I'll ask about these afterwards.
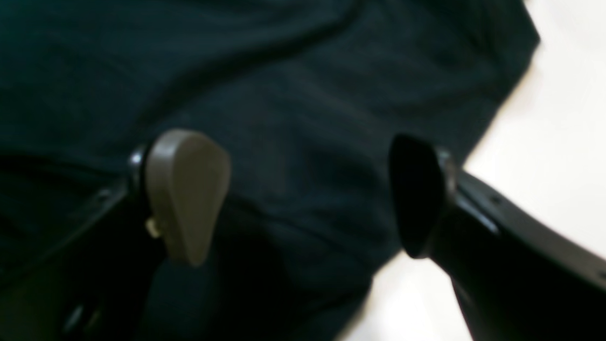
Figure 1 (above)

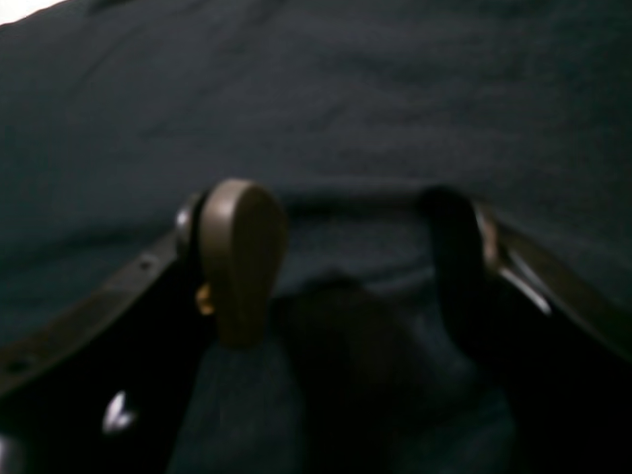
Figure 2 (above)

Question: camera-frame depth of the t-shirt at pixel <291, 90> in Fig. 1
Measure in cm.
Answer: About 15.2 cm

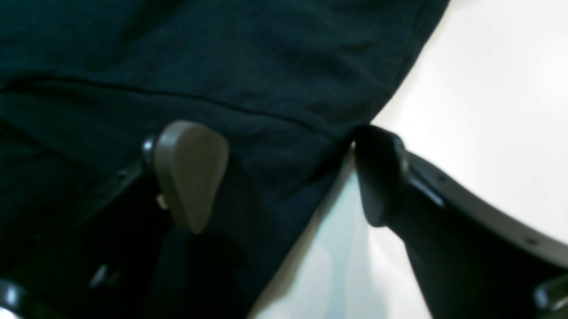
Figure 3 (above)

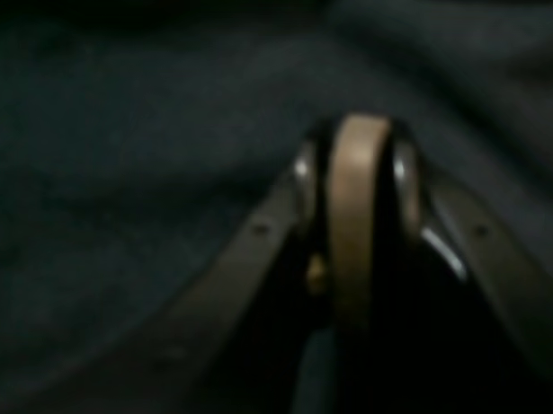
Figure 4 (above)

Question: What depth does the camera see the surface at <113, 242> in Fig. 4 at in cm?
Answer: About 15.4 cm

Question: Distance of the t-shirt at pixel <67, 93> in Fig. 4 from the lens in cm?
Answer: About 16.8 cm

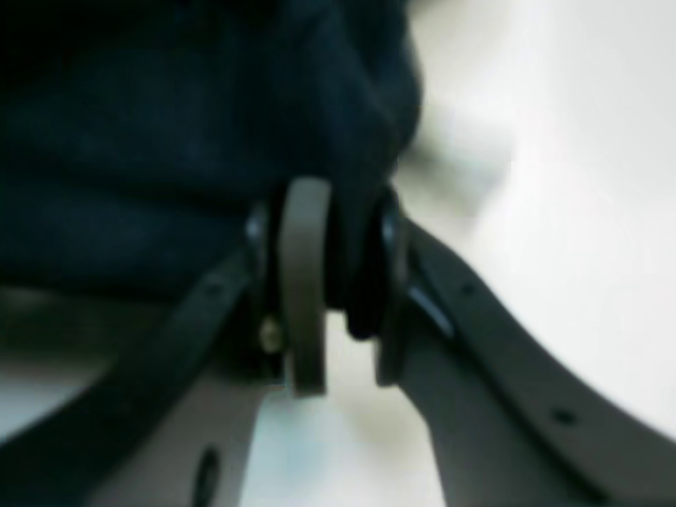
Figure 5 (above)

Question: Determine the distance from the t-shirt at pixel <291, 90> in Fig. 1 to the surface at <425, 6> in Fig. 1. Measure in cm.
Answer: About 9.5 cm

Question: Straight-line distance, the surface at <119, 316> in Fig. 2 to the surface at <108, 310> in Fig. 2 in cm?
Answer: About 0.3 cm

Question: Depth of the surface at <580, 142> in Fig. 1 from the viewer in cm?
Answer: About 15.1 cm

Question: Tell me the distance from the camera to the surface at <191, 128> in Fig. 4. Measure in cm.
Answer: About 15.3 cm

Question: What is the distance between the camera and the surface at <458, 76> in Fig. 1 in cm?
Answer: About 16.0 cm

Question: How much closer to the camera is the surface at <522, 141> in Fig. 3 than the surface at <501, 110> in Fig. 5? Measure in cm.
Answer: 4.0 cm

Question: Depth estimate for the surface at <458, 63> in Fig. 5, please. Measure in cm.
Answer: About 16.7 cm

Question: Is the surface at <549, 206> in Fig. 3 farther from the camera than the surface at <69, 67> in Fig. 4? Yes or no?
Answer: No

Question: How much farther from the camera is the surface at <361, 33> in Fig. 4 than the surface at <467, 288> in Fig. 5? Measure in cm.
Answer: 6.2 cm

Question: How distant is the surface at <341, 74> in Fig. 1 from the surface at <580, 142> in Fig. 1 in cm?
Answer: About 12.8 cm

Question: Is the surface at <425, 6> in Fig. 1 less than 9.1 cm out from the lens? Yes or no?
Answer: No

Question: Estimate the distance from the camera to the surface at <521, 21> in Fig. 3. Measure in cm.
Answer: About 13.1 cm

